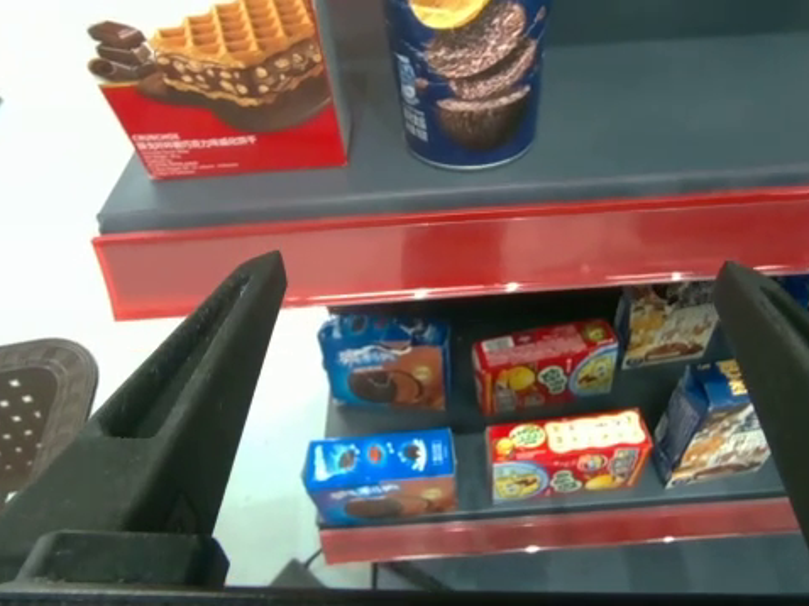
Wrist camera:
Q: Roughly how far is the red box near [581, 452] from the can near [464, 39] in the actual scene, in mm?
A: 372 mm
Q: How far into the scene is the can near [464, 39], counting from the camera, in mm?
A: 211 mm
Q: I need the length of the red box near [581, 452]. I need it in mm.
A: 142 mm
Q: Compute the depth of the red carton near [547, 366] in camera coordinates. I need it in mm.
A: 555 mm
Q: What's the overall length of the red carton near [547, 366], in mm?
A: 143 mm
